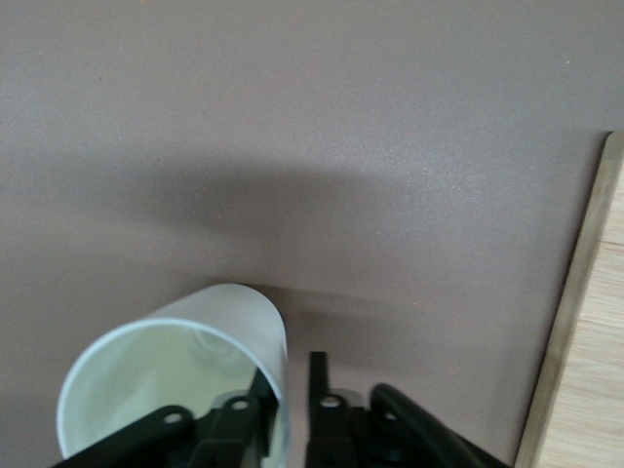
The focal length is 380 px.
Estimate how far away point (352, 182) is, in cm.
18.6
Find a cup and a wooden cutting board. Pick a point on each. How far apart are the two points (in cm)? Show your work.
Cup: at (198, 350), depth ≈ 19.4 cm
Wooden cutting board: at (575, 423), depth ≈ 18.0 cm
Difference across the image ≈ 18.8 cm
Depth difference = 19.4 - 18.0 = 1.4 cm
Total distance = √(difference across the image² + depth difference²) = √(18.8² + 1.4²) = 18.9 cm
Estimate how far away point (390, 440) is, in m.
0.103
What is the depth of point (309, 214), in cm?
18.9
